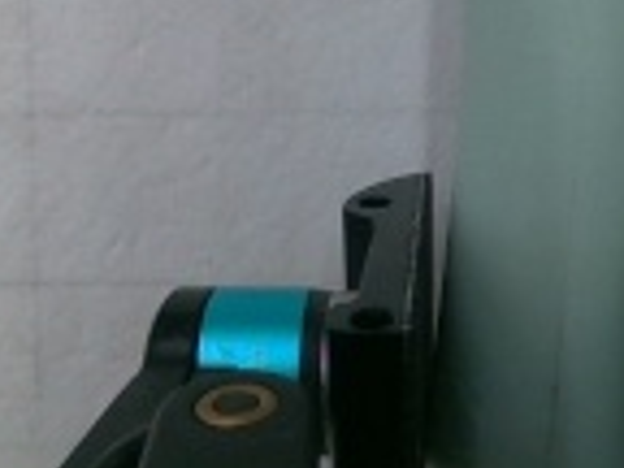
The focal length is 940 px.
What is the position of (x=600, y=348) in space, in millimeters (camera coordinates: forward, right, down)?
(81, 26, 10)

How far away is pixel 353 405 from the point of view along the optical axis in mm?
72

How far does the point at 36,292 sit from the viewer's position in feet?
0.392

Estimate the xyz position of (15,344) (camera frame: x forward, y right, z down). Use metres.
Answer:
(0.120, -0.035, 0.013)

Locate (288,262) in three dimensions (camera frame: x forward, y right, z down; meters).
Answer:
(0.114, -0.002, 0.003)

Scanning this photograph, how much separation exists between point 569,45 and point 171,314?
0.040 metres

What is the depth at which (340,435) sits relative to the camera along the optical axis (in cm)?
7.3

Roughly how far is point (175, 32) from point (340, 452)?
0.061 meters

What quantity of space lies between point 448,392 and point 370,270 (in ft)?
0.053

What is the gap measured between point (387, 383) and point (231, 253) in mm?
47

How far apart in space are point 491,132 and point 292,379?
0.029 meters

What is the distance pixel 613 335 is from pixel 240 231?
1.94 inches

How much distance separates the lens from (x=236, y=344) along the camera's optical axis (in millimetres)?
76

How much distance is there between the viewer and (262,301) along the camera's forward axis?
0.258 feet

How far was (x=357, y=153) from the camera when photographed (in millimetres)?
112

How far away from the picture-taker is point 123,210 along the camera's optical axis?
0.117 meters

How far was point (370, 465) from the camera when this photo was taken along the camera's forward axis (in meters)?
0.074

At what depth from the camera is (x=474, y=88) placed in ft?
0.271
